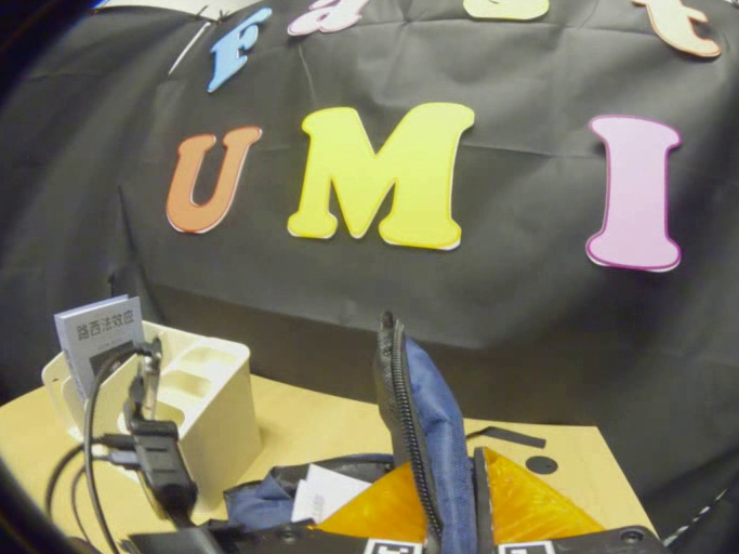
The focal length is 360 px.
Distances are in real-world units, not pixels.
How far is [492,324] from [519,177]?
0.287 meters

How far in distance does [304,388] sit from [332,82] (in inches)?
30.56

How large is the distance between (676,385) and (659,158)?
462 mm

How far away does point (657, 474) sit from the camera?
0.427 metres

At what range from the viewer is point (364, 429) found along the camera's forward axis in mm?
595

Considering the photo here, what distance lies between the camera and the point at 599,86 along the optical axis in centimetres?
47.1

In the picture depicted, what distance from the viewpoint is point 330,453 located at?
20.24 inches

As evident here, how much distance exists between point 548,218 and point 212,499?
682 mm

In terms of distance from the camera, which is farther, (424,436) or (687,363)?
(687,363)

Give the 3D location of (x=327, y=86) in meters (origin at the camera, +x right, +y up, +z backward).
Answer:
(-0.124, 0.494, -0.703)

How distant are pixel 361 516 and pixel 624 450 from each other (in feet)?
2.279

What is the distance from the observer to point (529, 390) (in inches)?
22.15

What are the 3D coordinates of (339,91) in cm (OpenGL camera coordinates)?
(-9.2, 46.5, -68.9)

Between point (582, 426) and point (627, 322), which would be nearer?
point (627, 322)

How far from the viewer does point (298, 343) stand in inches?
28.52

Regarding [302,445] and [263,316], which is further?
[263,316]

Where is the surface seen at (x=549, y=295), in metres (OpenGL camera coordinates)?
(0.286, -0.029, -0.517)

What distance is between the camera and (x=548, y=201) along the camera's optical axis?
0.517 m

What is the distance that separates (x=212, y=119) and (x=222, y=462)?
930 mm

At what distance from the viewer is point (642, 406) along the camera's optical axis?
463mm

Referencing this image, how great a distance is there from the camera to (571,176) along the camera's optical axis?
49.8 cm
